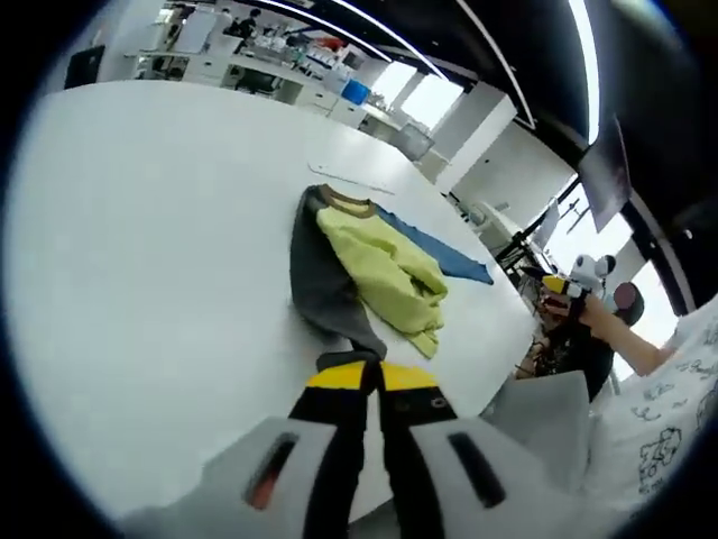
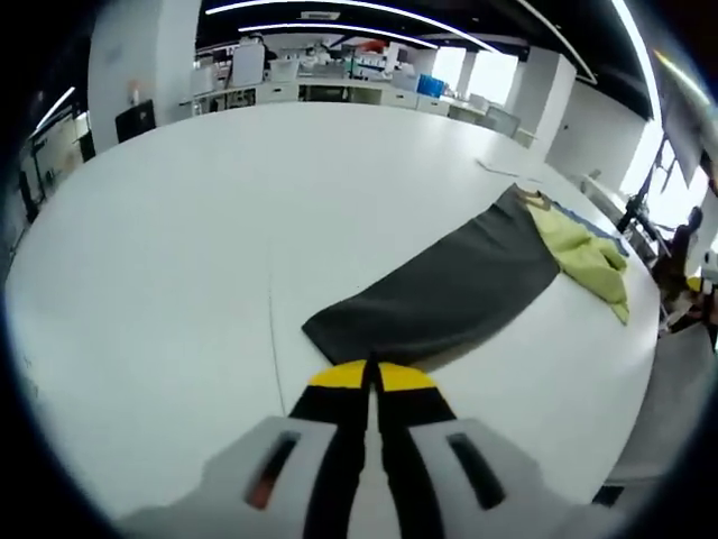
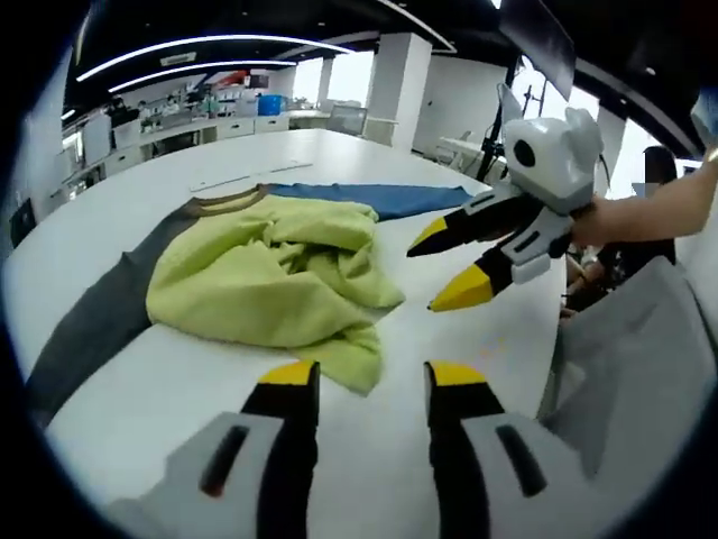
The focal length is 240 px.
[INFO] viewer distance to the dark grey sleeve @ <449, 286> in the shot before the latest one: 20.6 cm
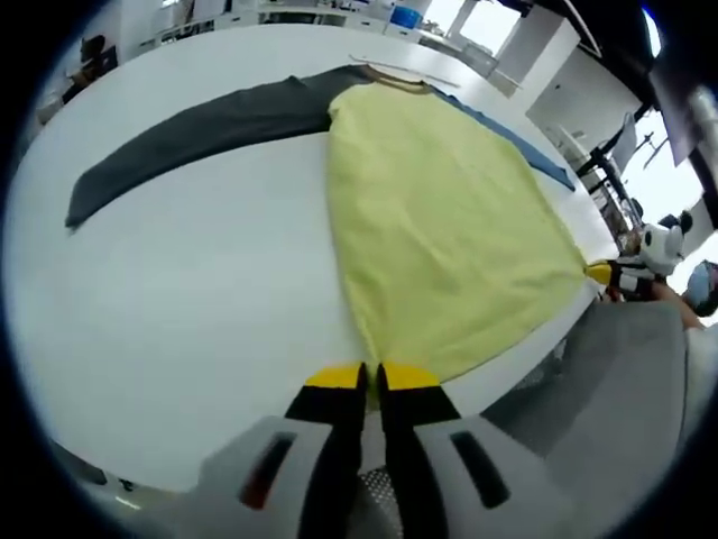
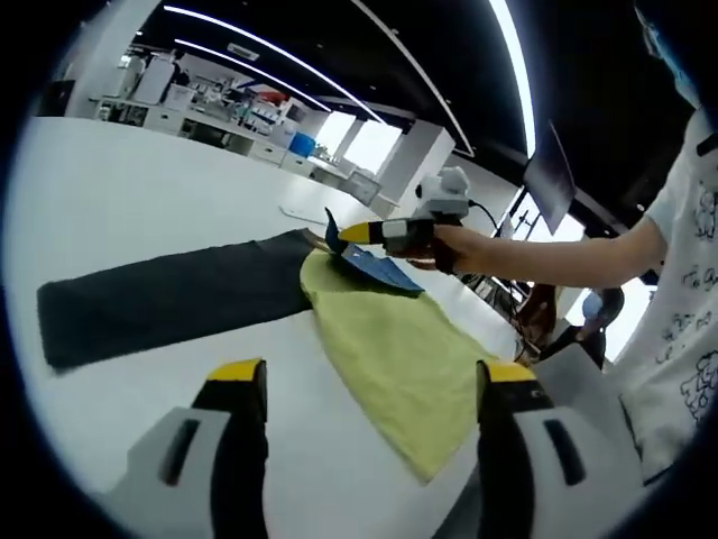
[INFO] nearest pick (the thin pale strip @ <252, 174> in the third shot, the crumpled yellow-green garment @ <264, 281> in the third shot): the crumpled yellow-green garment
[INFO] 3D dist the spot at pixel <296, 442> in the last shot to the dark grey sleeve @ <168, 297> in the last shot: 17.0 cm
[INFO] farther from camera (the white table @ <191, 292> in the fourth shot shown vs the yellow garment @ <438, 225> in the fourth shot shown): the yellow garment
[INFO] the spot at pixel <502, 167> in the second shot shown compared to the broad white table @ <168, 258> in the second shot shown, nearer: the broad white table @ <168, 258> in the second shot shown
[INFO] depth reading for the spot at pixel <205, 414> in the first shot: 12.8 cm
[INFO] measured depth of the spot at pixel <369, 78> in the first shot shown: 594.8 cm
